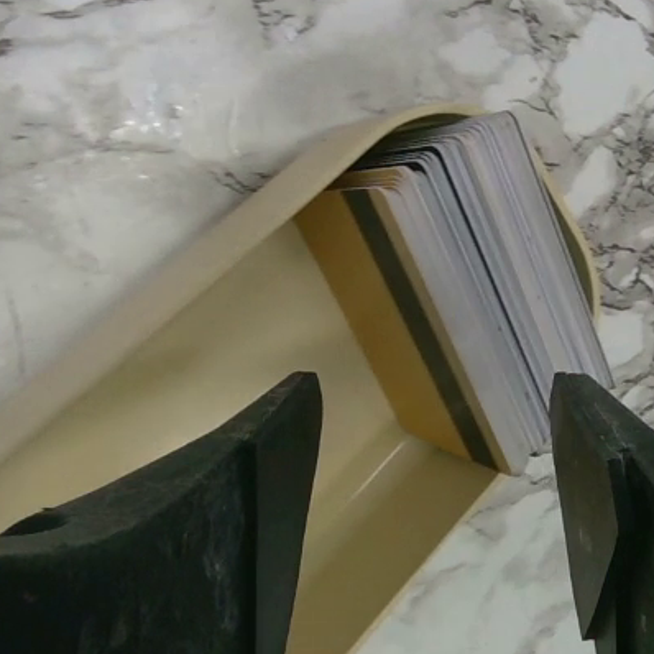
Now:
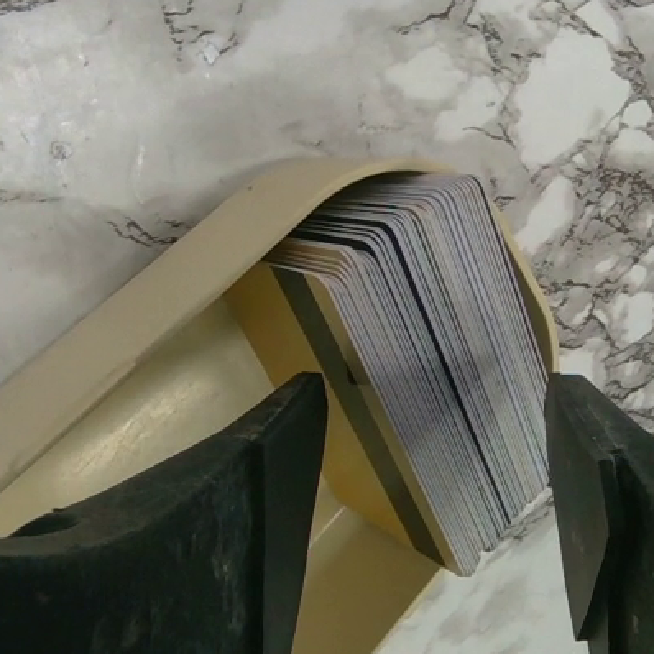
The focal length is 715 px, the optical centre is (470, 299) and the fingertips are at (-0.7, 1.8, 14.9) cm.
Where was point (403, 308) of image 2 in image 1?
[451, 219]
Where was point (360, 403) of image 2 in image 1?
[421, 317]
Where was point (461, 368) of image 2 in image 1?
[502, 274]
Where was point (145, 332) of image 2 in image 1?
[228, 258]
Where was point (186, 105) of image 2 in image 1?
[271, 76]
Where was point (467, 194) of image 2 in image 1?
[504, 125]
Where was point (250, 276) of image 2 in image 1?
[318, 201]
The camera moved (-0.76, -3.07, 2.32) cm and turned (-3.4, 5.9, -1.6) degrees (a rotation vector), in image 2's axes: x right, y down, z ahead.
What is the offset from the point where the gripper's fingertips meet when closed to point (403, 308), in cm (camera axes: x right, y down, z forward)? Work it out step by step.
In image 1: (451, 219)
Lens distortion: small
Corrected for the turn = (451, 219) rotated by (3.4, -5.9, 1.6) degrees = (379, 173)
Parallax in y = 173 - 308 = -135 px
Pixels from centre = 173 - 299 = -126 px
Depth = (focal length * move down - pixels from centre * move ahead) / parallax = (715 * (-3.07) - (-126) * 2.32) / (-135) = (-2195.05 - (-292.32)) / (-135) = -1902.73 / (-135) = 14.1 cm
Right of the camera = (x - centre x) * depth / focal length = (403 - 470) * 14.1 / 715 = -1.3 cm
Down from the camera = (y - centre y) * depth / focal length = (308 - 299) * 14.1 / 715 = 0.2 cm
Offset = (right, down, depth) - fingertips = (-1.3, 0.2, 14.1) - (-0.7, 1.8, 14.9) = (-0.6, -1.6, -0.8) cm
Between the fingers? maybe
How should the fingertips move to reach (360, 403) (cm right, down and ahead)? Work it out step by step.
In image 1: (421, 317)
Lens distortion: small
Corrected for the turn = (421, 317) rotated by (3.4, -5.9, 1.6) degrees = (346, 272)
Parallax in y = 272 - 403 = -131 px
Pixels from centre = 272 - 299 = -27 px
Depth = (focal length * move down - pixels from centre * move ahead) / parallax = (715 * (-3.07) - (-27) * 2.32) / (-131) = (-2195.05 - (-62.64)) / (-131) = -2132.41 / (-131) = 16.3 cm
Right of the camera = (x - centre x) * depth / focal length = (360 - 470) * 16.3 / 715 = -2.5 cm
Down from the camera = (y - centre y) * depth / focal length = (403 - 299) * 16.3 / 715 = 2.4 cm
Offset = (right, down, depth) - fingertips = (-2.5, 2.4, 16.3) - (-0.7, 1.8, 14.9) = (-1.8, 0.6, 1.4) cm
Between the fingers? maybe
